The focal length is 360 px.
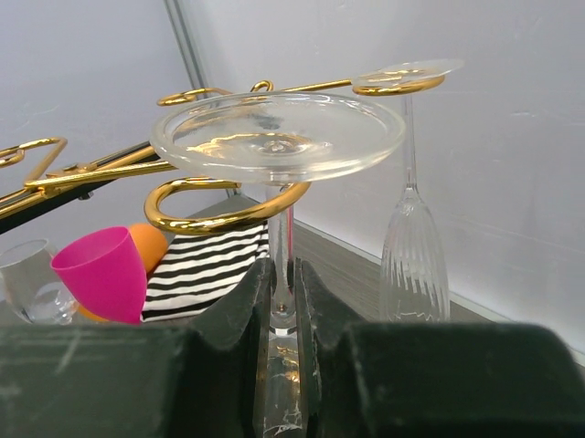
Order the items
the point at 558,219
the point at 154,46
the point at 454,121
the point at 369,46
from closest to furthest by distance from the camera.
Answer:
the point at 558,219
the point at 454,121
the point at 369,46
the point at 154,46

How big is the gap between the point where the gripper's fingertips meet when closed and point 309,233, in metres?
0.495

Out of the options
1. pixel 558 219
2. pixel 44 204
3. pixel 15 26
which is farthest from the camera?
pixel 15 26

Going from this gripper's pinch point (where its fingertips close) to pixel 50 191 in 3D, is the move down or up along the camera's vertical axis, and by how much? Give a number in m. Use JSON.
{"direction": "up", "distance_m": 0.032}

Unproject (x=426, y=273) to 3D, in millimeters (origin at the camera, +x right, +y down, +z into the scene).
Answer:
(97, 35, 250)

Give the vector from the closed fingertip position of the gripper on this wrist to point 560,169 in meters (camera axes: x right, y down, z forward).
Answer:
(0.230, -0.063, 0.147)

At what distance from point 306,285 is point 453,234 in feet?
1.187

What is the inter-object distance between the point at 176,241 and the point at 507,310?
56.3cm

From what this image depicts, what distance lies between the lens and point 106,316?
0.399m

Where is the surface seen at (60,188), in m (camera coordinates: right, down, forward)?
(-0.101, -0.015, 0.158)

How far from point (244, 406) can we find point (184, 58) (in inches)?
33.44

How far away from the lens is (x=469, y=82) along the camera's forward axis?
12.94 inches

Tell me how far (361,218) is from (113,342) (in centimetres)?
53.4

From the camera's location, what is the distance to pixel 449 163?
0.383 meters

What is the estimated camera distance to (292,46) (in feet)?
1.678

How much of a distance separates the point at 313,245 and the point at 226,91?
334 millimetres

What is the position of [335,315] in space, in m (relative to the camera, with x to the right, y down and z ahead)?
(0.012, 0.022, 0.086)

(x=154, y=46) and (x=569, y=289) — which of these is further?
(x=154, y=46)

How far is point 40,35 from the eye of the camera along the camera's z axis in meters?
0.646

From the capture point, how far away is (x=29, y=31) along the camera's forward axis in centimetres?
63.7

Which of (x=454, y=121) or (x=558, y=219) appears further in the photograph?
(x=454, y=121)

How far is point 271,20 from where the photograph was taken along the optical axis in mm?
522

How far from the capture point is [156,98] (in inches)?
30.73

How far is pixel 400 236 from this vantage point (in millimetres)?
247

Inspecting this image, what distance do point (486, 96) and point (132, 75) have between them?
68.4 cm

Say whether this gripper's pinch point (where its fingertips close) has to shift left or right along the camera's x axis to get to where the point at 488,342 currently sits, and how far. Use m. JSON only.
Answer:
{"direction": "right", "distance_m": 0.021}

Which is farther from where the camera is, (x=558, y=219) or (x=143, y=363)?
(x=558, y=219)
